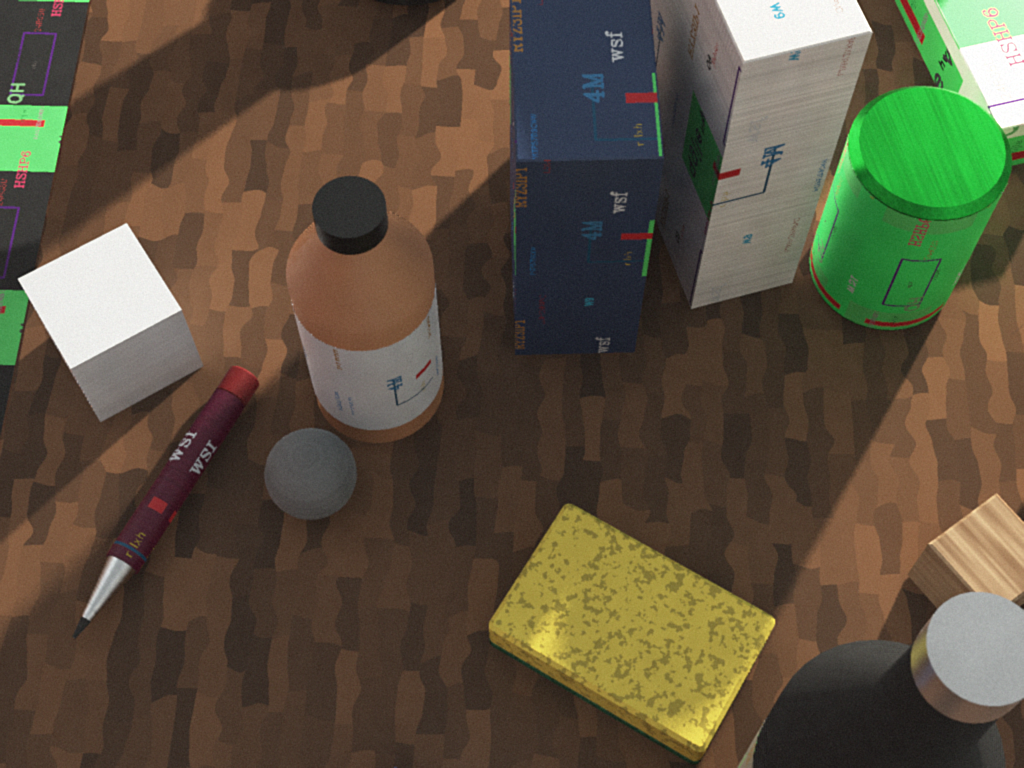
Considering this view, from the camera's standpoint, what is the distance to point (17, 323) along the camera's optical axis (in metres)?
1.759

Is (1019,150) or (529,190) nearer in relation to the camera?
(529,190)

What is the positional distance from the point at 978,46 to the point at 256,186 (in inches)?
15.32

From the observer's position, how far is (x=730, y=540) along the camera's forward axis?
72.2cm

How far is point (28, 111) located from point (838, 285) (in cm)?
140.2

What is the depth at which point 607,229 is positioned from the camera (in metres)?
0.664

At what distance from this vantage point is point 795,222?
72.9 cm

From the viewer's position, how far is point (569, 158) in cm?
61.7

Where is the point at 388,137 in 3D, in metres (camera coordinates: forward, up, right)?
(0.827, 0.134, -0.067)

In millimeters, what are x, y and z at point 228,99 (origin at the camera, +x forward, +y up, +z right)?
(838, 156, -156)

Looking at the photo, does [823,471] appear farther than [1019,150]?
No

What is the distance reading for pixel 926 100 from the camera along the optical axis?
70.2 centimetres

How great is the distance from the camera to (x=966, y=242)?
0.704 m

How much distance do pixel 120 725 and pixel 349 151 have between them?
1.062 ft

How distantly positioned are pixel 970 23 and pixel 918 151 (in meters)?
0.162

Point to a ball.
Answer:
[310, 473]

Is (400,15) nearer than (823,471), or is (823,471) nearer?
(823,471)

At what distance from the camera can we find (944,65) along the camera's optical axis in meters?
0.825
